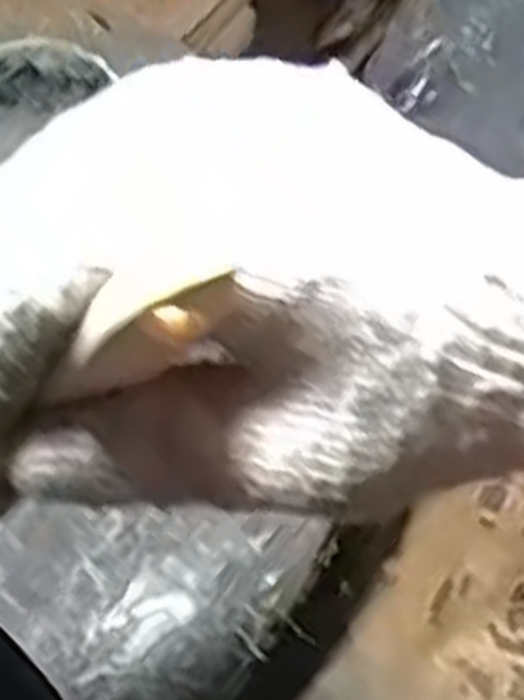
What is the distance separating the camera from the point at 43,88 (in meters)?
0.526

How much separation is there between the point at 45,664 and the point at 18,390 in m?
0.219

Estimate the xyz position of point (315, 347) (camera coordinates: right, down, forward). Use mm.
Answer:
(10, -1, 228)

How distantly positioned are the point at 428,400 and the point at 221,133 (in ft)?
0.265

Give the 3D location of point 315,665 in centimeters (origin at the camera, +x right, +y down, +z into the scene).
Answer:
(2.2, 12.9, 51.0)

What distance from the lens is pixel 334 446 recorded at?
23.6cm

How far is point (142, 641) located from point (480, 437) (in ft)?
0.743

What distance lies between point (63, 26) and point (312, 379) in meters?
0.490

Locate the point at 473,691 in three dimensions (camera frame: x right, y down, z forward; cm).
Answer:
(9.1, 14.7, 53.7)

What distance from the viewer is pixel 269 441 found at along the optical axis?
9.36 inches

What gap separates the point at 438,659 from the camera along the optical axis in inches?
21.51

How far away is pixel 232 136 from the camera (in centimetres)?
27.1

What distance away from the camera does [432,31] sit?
106.2 cm

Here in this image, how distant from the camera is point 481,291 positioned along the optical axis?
24.1 cm

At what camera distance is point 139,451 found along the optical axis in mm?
240

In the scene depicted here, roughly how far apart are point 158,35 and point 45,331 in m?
0.488

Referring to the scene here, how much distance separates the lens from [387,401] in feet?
0.762

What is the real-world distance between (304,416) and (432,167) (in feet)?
0.229
